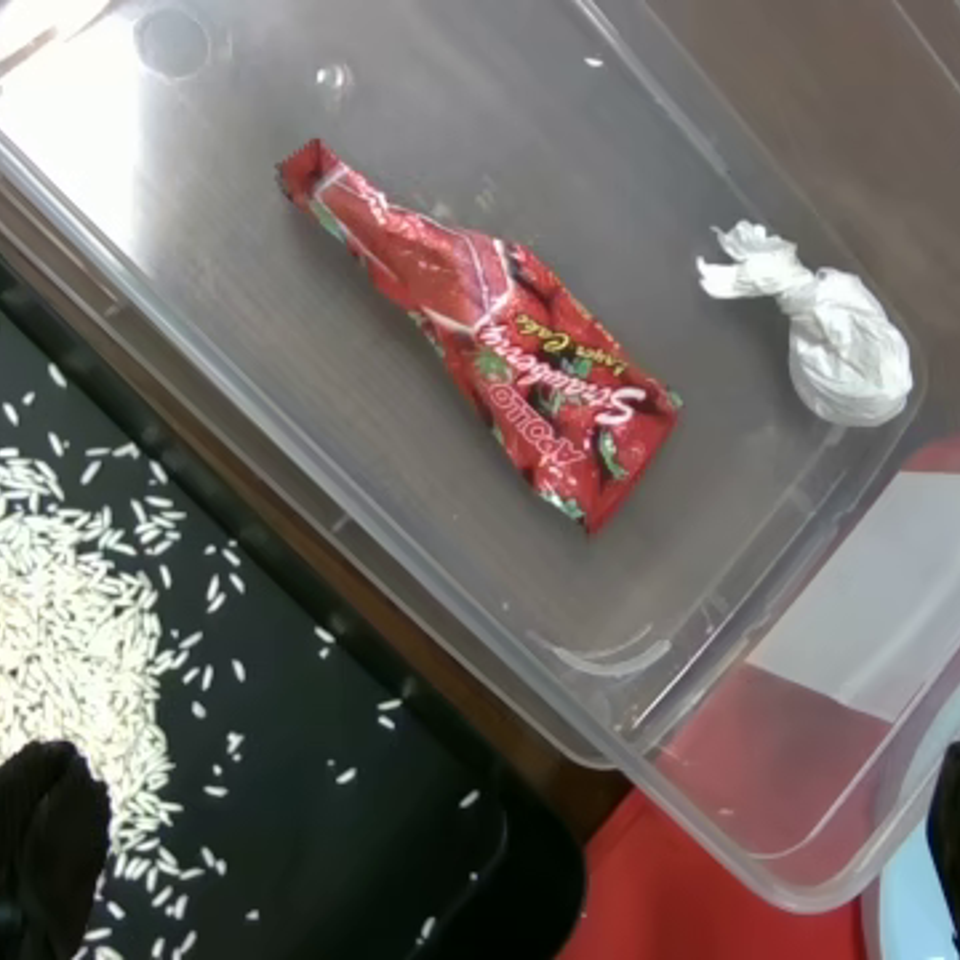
The end effector points straight at the black tray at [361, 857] after shifting 45 mm left and 133 mm down.
With respect to the fingers, the white tissue is located on the right.
Measured from the camera, the white tissue is 269 mm away.
Looking down the gripper's axis, the fingertips are behind the small red shiny snack wrapper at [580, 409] by 172 mm.
